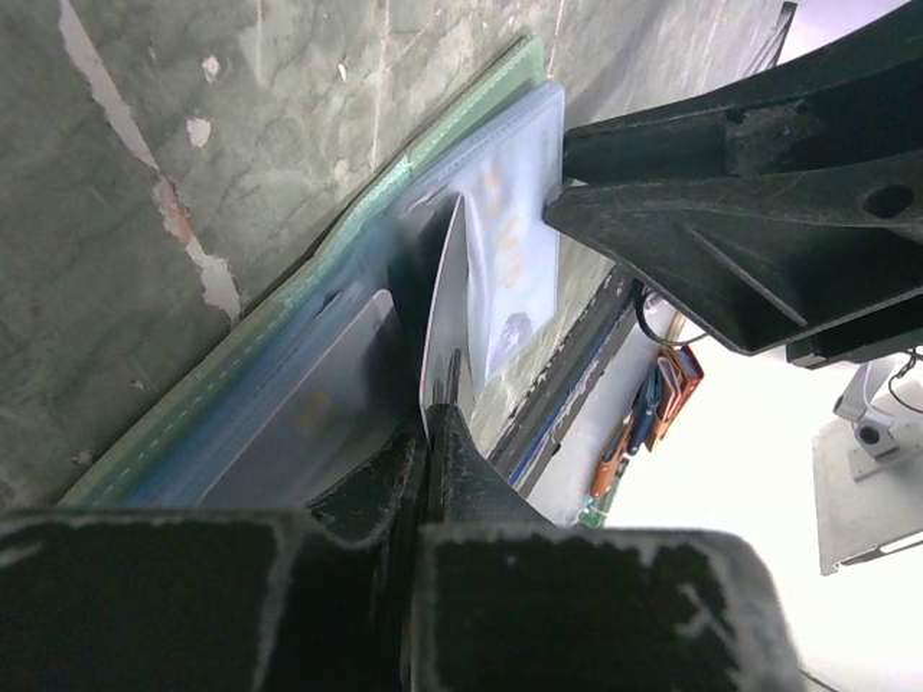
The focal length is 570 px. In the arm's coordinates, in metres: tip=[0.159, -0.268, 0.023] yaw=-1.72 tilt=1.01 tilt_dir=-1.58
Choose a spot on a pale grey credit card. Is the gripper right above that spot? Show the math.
Pale grey credit card: at (351, 400)
Spot straight below the gripper: (406, 392)
Gap right in the picture ≈ -0.020 m
Gap up in the picture ≈ 0.016 m
Picture right, in the arm's axes = (cos(yaw), sin(yaw)) = (cos(-1.72), sin(-1.72)) = (-0.149, -0.989)
Picture up, in the arm's axes = (-sin(yaw), cos(yaw)) = (0.989, -0.149)
Move = gap right × picture right + gap up × picture up = -0.020 × (-0.149, -0.989) + 0.016 × (0.989, -0.149) = (0.019, 0.017) m
Goal = tip + move = (0.159, -0.268) + (0.019, 0.017) = (0.178, -0.251) m
Length of the move = √(0.019² + 0.017²) = 0.025 m
Lined up (within 0.02 m)? 0.025 ≥ 0.02, so no
